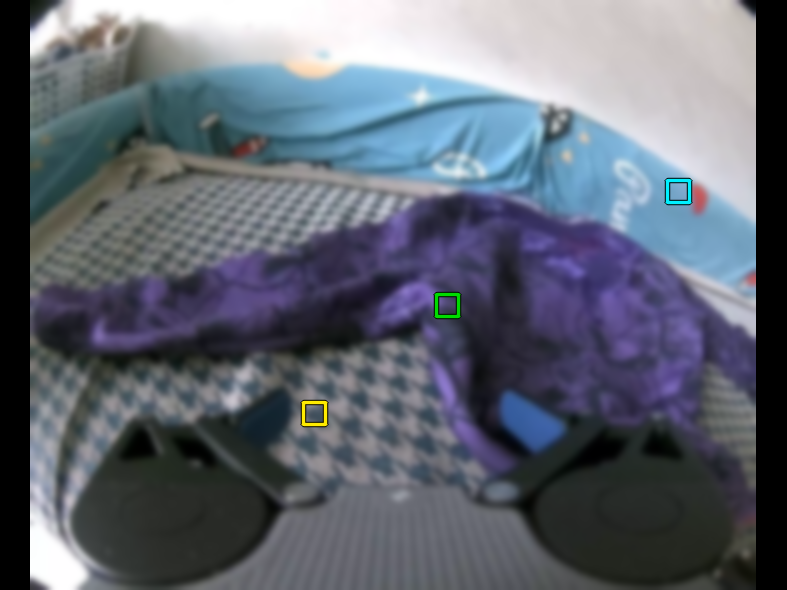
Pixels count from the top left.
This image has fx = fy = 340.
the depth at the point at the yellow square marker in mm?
214 mm.
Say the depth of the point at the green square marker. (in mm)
266 mm.
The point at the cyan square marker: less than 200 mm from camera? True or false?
False.
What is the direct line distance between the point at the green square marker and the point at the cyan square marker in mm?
518 mm.
